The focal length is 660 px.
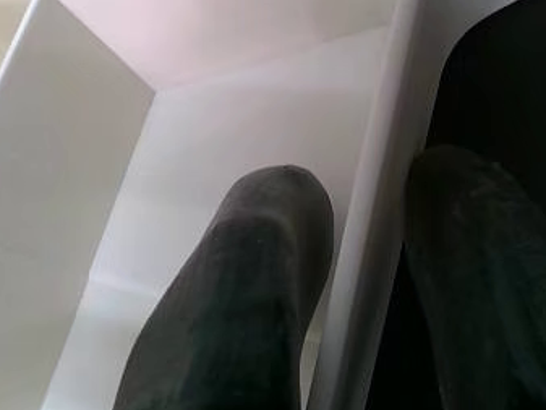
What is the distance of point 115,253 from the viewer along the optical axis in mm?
146

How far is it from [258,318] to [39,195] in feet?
0.275

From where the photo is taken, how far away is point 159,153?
150 millimetres

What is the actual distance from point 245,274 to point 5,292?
78mm

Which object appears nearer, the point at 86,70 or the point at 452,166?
the point at 452,166

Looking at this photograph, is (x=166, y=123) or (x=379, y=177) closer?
(x=379, y=177)

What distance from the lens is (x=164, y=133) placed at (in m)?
0.152

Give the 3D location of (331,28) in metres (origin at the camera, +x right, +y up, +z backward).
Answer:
(0.012, 0.037, -0.137)

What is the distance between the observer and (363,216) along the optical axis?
8.2 centimetres

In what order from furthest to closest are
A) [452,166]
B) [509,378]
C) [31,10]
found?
[31,10] → [452,166] → [509,378]

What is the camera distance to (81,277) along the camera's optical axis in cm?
14.5

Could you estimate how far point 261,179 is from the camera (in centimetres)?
8.9

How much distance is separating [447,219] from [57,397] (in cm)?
9.6

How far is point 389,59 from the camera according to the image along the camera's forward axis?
0.284 ft

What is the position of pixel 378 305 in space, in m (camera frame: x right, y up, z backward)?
(0.015, -0.014, -0.098)

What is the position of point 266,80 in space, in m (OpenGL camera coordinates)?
(-0.001, 0.028, -0.146)

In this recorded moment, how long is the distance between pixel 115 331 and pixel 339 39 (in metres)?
0.076

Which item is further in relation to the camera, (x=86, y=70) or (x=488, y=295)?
(x=86, y=70)

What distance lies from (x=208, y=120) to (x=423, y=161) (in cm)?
7.0

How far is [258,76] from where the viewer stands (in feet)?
0.483

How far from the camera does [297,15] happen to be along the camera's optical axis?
13.4cm

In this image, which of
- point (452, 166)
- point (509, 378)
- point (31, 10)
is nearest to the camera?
point (509, 378)

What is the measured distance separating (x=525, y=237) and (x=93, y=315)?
0.326 ft
